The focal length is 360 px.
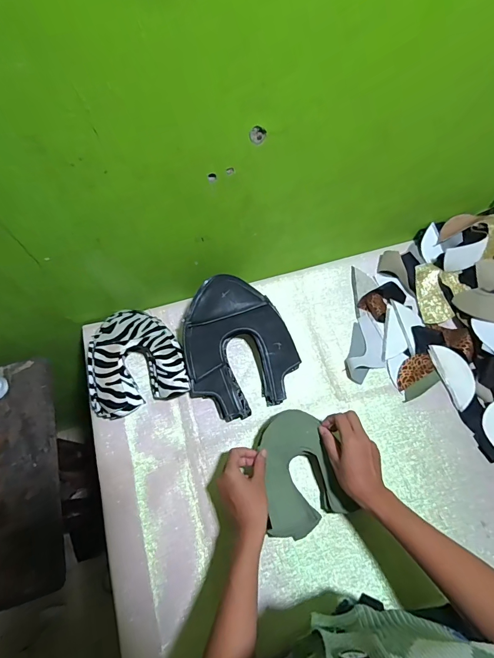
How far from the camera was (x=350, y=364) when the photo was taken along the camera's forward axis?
65.0 cm

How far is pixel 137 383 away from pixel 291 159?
454mm

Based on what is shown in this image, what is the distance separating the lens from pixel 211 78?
14.11 inches

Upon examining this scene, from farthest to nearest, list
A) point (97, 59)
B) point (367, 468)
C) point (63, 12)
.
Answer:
1. point (367, 468)
2. point (97, 59)
3. point (63, 12)

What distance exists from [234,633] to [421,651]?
0.715ft

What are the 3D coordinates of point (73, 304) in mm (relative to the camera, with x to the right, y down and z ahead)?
(-318, -45, 656)

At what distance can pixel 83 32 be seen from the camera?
29.5 cm

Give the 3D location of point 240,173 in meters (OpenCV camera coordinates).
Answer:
(-0.009, -0.207, 0.475)

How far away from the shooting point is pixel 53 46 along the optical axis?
29.9 centimetres

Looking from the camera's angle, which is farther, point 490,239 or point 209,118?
point 490,239

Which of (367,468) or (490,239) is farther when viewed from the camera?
(490,239)

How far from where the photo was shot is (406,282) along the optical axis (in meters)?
0.709

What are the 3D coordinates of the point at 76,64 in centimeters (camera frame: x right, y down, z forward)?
(-15.0, -23.3, 31.5)

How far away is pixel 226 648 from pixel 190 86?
1.914 ft

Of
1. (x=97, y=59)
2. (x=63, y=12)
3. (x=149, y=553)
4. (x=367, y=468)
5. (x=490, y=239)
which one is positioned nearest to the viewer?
(x=63, y=12)

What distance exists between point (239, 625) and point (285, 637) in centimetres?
17.6

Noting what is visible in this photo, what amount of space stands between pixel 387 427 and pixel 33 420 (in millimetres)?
626

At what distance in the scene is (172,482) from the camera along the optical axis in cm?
59.6

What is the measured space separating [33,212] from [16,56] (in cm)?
18.6

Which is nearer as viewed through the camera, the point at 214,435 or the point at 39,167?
the point at 39,167

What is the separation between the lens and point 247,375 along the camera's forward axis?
26.14 inches

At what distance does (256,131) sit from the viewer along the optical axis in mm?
425

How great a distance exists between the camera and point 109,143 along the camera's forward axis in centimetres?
39.1
